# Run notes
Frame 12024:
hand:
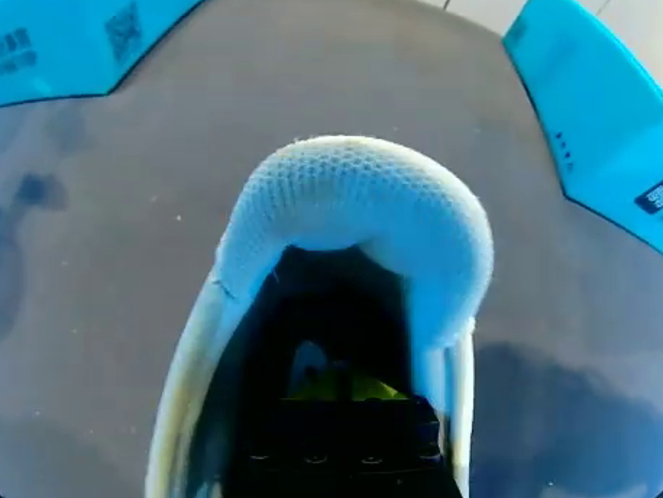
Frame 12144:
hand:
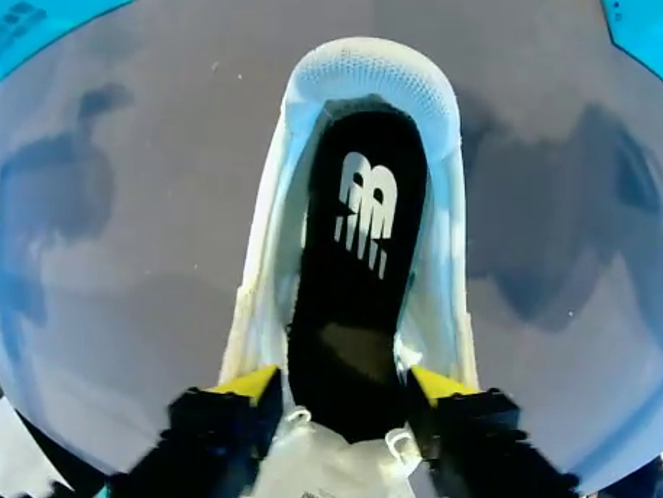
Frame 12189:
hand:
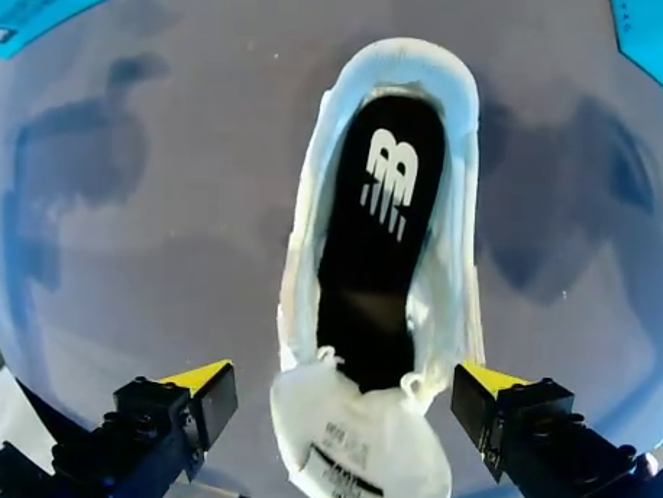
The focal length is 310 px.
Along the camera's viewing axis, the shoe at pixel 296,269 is 0.125 m out.
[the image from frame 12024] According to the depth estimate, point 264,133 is 0.183 m from the camera.
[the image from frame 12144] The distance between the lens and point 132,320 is 0.217 m.
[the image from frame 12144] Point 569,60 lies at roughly 0.142 m from the camera.
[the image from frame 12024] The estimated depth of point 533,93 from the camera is 0.269 m.
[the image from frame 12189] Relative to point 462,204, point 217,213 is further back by 0.101 m.
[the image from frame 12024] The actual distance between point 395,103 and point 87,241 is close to 0.235 m.
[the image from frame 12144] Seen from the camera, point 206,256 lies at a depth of 0.197 m.
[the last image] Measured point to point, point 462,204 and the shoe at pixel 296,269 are 0.073 m apart.
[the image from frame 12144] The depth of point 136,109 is 0.176 m.
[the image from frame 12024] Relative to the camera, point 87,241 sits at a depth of 0.138 m.
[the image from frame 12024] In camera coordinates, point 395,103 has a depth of 0.215 m.
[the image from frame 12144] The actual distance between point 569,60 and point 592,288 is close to 0.185 m.
